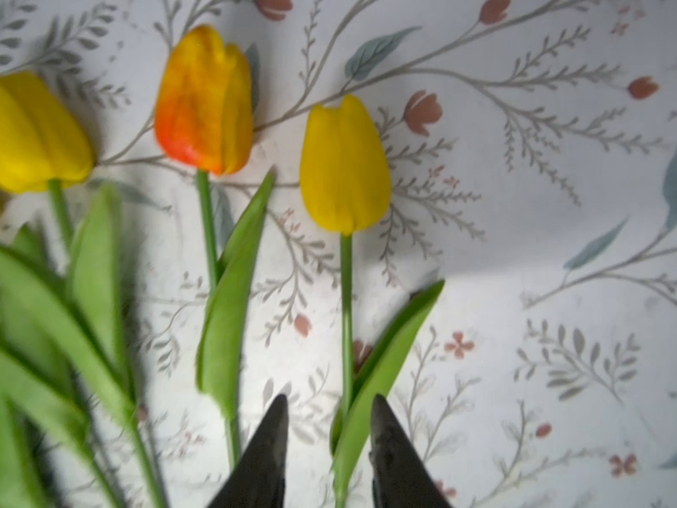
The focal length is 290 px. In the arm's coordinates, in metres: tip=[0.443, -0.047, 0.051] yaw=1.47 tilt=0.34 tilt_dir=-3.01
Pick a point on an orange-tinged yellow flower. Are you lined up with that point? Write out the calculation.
Orange-tinged yellow flower: pixel (202, 119)
Spot straight below the gripper: (341, 358)
Offset right in the picture ≈ -0.046 m
Offset up in the picture ≈ 0.090 m
Picture right, in the arm's axes = (cos(yaw), sin(yaw)) = (cos(1.47), sin(1.47)) = (0.101, 0.995)
Picture up, in the arm's axes = (-sin(yaw), cos(yaw)) = (-0.995, 0.101)
Move = offset right × picture right + offset up × picture up = -0.046 × (0.101, 0.995) + 0.090 × (-0.995, 0.101) = (-0.094, -0.037) m
Goal = tip + move = (0.443, -0.047) + (-0.094, -0.037) = (0.349, -0.084) m
Length of the move = √((-0.094)² + (-0.037)²) = 0.101 m
Lined up (within 0.02 m)? 0.101 ≥ 0.02, so no
